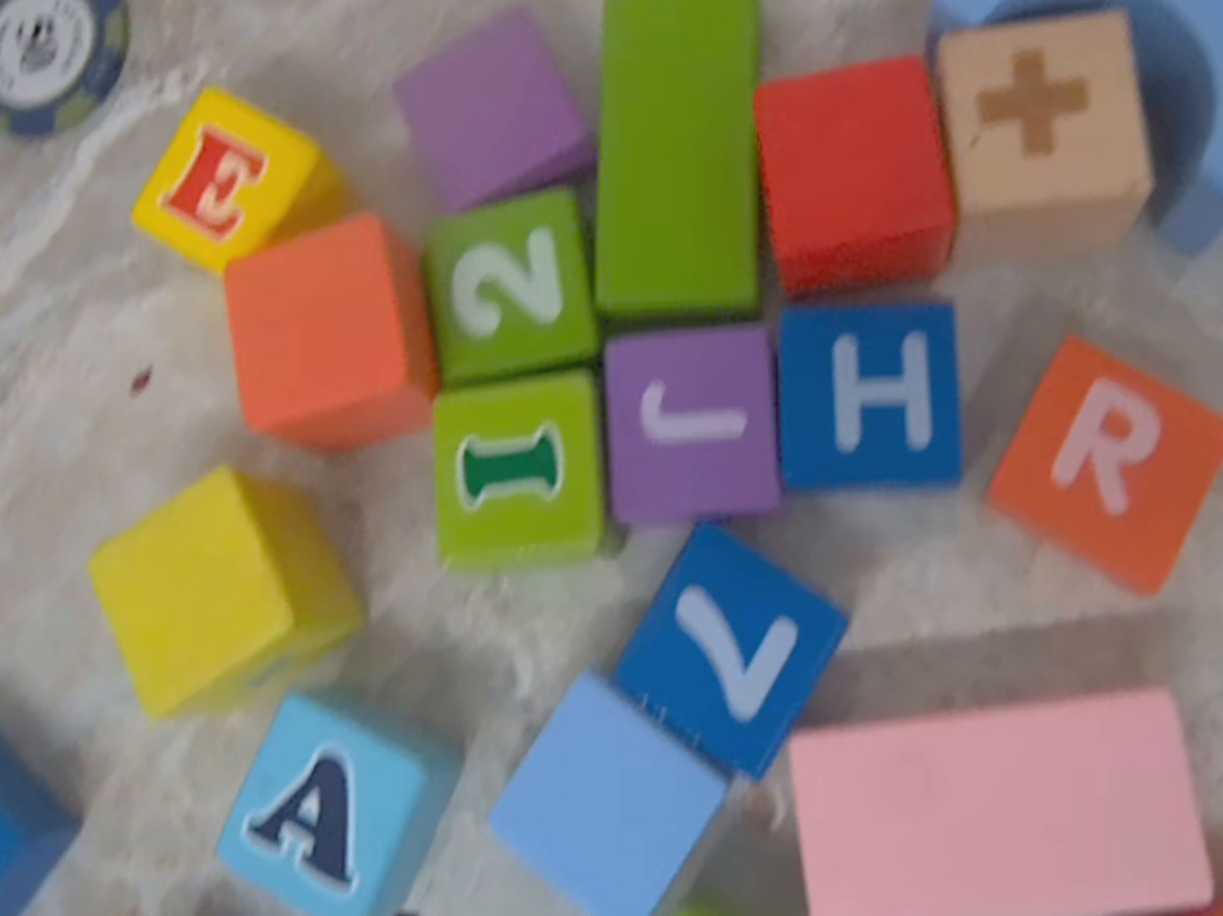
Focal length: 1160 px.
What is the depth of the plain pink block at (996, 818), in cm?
17.8
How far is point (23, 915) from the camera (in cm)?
21.9
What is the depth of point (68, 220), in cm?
25.3
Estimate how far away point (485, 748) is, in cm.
21.2
